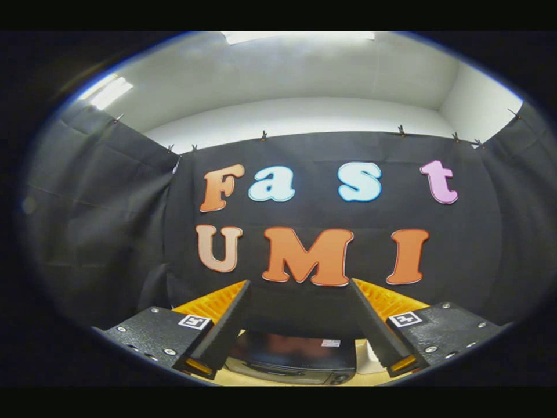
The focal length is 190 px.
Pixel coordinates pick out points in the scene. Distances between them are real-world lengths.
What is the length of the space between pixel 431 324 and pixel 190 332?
0.116 metres

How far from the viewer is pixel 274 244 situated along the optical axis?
2.800ft

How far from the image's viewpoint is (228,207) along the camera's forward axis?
3.291 ft

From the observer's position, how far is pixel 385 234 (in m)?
0.725

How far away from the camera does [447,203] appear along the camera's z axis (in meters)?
0.669

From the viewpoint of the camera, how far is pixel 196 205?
42.53 inches

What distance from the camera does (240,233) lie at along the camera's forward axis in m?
0.933

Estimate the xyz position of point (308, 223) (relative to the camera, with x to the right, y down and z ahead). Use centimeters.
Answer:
(13.3, 7.3, 84.3)

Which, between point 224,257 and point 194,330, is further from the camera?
point 224,257

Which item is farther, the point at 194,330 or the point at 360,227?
the point at 360,227

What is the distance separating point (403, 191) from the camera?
75.7 centimetres

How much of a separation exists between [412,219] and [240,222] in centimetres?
83.2

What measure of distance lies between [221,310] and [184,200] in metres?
1.199

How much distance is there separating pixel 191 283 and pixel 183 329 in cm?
110.1

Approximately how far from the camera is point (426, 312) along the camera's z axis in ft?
0.201

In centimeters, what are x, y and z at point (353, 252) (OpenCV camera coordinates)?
(31.7, 21.1, 74.4)
